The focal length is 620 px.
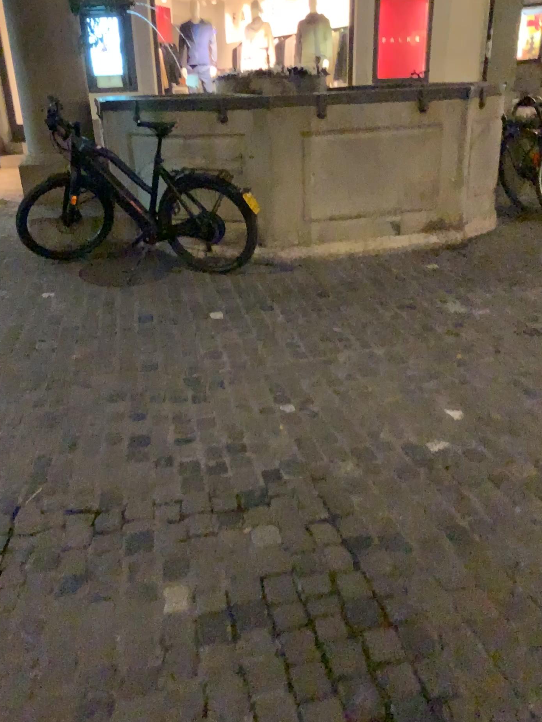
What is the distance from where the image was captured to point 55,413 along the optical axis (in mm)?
2643

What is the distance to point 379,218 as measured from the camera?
176 inches

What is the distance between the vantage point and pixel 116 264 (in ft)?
14.6

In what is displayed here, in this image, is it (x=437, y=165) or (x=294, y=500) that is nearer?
(x=294, y=500)

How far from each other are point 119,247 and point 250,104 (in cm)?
144

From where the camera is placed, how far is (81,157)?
406cm

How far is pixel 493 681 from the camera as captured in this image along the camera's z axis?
55.3 inches

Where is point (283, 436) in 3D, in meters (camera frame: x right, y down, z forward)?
(0.05, 0.30, 2.43)

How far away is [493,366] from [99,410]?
1.85m

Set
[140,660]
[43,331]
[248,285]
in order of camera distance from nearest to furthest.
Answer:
[140,660]
[43,331]
[248,285]

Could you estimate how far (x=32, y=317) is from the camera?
3630 millimetres

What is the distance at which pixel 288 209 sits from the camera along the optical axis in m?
4.27

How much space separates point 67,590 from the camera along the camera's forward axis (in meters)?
1.70

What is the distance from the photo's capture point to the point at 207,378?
291cm

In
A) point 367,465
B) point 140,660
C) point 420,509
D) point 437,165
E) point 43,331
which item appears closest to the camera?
point 140,660

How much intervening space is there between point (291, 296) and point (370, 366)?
1015 millimetres

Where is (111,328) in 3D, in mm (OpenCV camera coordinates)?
(-897, -181, 3462)

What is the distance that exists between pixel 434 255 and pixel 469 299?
828 mm

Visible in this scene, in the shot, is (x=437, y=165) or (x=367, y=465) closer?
(x=367, y=465)

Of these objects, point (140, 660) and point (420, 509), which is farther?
point (420, 509)

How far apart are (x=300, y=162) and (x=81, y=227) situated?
174cm

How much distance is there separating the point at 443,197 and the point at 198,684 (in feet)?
13.0

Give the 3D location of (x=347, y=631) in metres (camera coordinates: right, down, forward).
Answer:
(0.19, 0.67, 1.54)
